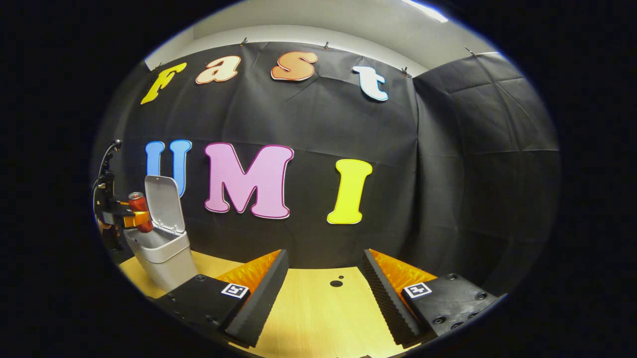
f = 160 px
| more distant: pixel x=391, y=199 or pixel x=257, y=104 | Pixel x=391, y=199 |
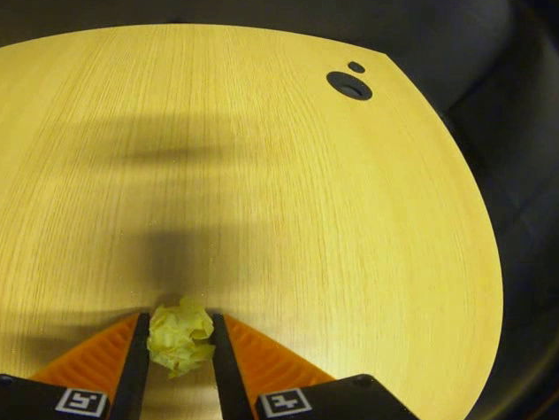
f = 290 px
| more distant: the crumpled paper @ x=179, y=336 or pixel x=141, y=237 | Pixel x=141, y=237 |
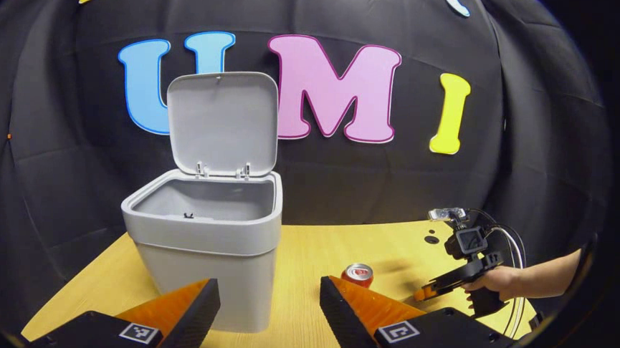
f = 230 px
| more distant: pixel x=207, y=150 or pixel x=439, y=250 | Pixel x=439, y=250 |
